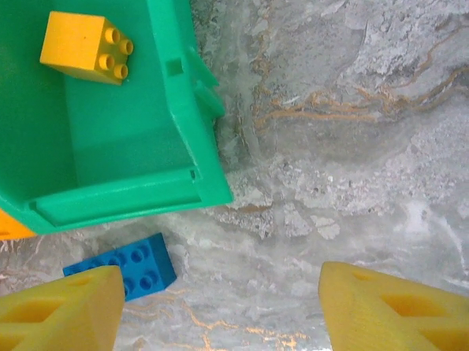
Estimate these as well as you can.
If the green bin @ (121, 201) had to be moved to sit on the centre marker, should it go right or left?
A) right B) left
A
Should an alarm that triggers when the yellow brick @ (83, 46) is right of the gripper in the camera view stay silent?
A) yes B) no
A
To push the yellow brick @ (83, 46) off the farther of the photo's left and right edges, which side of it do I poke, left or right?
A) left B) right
A
